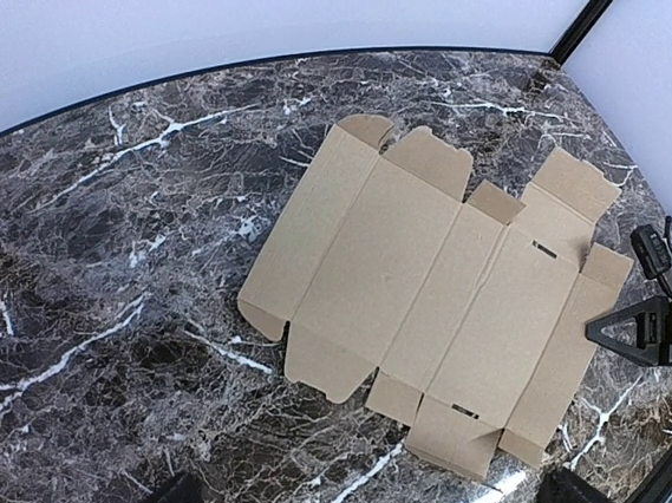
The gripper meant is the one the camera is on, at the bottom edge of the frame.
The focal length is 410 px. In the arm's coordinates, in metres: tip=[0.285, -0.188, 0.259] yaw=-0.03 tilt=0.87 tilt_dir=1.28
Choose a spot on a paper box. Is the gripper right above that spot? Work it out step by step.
Paper box: pixel (425, 296)
Where the gripper would land: (290, 467)
Error right in the image ~ 0.105 m
Error up in the image ~ 0.143 m
Image right, in the arm's axes = (cos(yaw), sin(yaw)) = (cos(-0.03), sin(-0.03)) = (1.000, -0.030)
Image up, in the arm's axes = (-sin(yaw), cos(yaw)) = (0.030, 1.000)
Move = error right * image right + error up * image up = 0.105 * (1.000, -0.030) + 0.143 * (0.030, 1.000) = (0.109, 0.140) m
New position = tip + move = (0.285, -0.188) + (0.109, 0.140) = (0.394, -0.048) m
Distance to move = sqrt(0.109**2 + 0.140**2) = 0.177 m
Lined up (within 0.02 m)? 0.177 >= 0.02, so no
